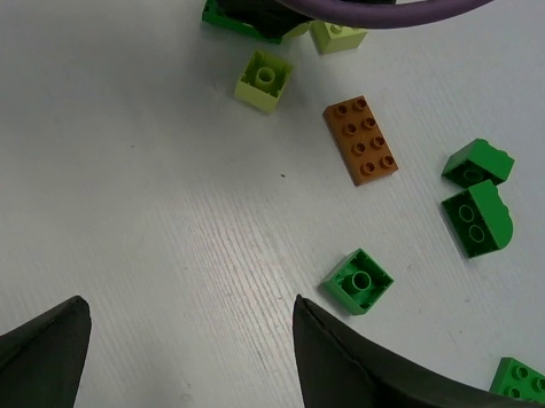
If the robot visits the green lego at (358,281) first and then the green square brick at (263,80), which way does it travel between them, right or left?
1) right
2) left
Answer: 2
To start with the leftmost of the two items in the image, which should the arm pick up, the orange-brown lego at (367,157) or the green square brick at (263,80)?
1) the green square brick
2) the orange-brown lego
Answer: 1
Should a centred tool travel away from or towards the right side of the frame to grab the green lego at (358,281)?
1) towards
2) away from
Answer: 1
